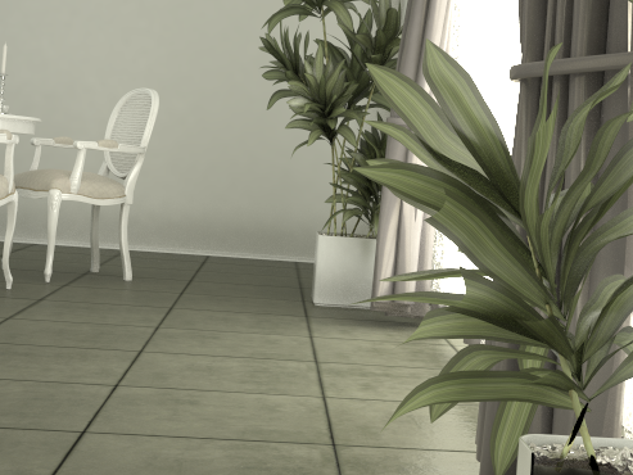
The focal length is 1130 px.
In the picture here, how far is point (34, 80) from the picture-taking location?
8.11m

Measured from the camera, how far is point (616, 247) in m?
2.20

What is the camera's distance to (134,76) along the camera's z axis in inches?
320

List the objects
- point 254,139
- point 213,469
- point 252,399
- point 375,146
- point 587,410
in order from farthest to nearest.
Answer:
1. point 254,139
2. point 375,146
3. point 252,399
4. point 213,469
5. point 587,410

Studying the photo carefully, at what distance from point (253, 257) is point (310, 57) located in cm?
254

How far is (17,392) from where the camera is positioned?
3287mm

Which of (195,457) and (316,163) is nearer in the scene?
(195,457)

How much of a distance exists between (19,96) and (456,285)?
4.65m

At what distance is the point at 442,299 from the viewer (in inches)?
60.8

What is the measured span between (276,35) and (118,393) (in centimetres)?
516

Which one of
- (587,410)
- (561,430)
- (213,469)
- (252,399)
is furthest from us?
(252,399)

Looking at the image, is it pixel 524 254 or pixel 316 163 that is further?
pixel 316 163

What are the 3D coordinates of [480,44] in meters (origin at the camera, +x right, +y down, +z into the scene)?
(0.65, -0.76, 4.39)

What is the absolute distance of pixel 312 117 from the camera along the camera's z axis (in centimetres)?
564

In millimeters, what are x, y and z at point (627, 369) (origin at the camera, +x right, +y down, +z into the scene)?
(417, 177, 1510)

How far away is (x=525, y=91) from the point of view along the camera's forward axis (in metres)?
2.35

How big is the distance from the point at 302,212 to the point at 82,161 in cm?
253

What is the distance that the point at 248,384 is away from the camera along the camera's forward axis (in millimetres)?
3608

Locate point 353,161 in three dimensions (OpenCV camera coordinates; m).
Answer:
(0.19, -0.39, 5.78)

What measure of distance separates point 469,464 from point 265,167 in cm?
556

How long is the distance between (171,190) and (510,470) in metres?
6.03

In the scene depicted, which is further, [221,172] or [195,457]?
[221,172]

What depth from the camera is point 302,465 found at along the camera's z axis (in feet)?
8.83
